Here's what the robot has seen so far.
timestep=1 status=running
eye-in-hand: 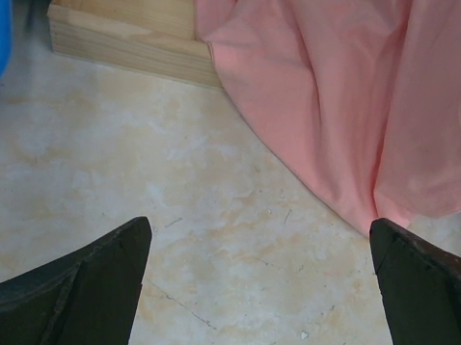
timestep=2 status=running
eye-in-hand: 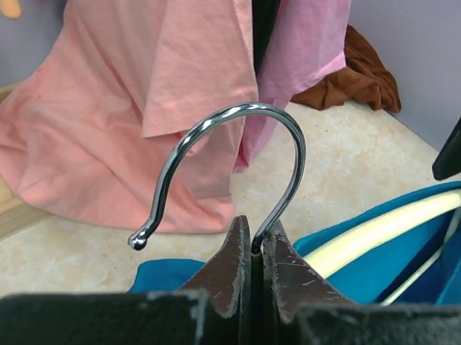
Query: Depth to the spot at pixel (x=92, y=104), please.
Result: 60.5 cm
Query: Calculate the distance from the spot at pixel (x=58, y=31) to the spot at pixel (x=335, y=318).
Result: 78.9 cm
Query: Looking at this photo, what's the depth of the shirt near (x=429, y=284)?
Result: 22.0 cm
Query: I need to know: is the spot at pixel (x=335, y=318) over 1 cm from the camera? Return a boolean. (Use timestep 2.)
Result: true
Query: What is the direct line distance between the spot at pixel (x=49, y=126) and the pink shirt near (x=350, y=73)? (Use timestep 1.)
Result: 30.8 cm
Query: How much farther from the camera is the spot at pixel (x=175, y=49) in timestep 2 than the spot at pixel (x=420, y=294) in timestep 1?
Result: 22.3 cm
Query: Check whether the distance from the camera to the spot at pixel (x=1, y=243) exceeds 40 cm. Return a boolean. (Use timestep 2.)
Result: true
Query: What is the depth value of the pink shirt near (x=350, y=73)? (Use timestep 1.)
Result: 40.6 cm
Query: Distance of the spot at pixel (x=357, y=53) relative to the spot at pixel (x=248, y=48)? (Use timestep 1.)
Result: 12.4 cm
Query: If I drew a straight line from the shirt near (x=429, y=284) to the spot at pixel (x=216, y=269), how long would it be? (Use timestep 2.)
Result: 18.3 cm
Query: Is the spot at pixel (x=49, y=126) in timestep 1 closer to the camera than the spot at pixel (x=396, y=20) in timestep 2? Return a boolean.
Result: true
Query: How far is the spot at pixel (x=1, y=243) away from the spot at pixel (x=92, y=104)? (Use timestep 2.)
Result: 23.8 cm
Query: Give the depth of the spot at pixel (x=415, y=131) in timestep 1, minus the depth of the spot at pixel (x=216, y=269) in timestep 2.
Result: 26.0 cm
